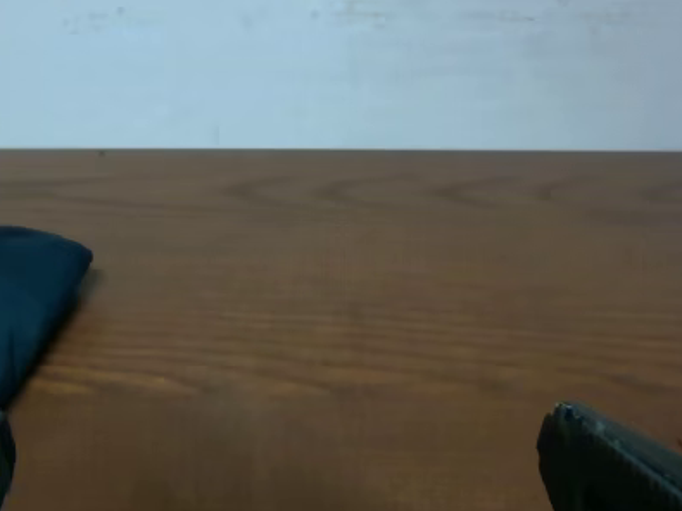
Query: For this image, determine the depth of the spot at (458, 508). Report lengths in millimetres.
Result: About 273 millimetres from the camera.
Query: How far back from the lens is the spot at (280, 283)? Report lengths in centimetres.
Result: Depth: 41 centimetres.
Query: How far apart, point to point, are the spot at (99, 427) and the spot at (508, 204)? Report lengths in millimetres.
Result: About 397 millimetres.
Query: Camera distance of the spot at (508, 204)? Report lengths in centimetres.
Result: Its depth is about 53 centimetres.
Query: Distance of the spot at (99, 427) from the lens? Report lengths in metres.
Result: It's about 0.29 metres away.
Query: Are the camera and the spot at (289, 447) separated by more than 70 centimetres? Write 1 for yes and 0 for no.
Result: 0
